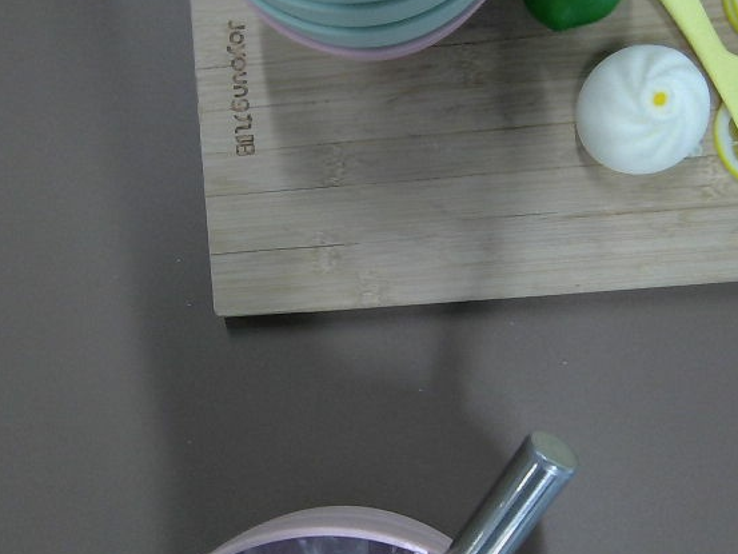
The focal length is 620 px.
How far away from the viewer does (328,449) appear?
0.340 meters

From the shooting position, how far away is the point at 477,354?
330 mm

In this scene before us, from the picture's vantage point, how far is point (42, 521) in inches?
14.08

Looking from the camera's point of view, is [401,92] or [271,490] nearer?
[401,92]

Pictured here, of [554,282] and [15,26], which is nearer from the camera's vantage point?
[554,282]

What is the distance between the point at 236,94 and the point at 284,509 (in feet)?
0.742

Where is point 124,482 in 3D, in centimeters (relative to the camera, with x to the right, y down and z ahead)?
(-13.8, 11.6, 35.2)

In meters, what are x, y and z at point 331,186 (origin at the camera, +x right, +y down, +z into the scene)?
(-0.019, -0.047, 0.319)

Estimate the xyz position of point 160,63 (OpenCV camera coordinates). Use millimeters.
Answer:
(-115, -118, 342)

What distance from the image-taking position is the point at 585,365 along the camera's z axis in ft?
1.064

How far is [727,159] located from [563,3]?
113mm

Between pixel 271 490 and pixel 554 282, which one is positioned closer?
pixel 554 282

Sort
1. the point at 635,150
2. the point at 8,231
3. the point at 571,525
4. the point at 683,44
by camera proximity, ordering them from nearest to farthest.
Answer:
the point at 635,150
the point at 683,44
the point at 571,525
the point at 8,231

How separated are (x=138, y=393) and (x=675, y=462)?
0.294m

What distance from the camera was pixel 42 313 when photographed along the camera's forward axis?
353 mm

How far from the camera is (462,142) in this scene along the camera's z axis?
0.312m

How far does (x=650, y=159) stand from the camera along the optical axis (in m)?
0.280

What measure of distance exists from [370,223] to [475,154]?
0.210ft

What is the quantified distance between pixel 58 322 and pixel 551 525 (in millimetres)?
295

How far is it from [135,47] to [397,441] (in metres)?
0.260

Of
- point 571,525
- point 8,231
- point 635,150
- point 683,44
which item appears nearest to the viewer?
point 635,150

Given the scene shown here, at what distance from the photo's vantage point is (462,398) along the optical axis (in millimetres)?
331

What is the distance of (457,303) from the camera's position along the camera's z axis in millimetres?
330
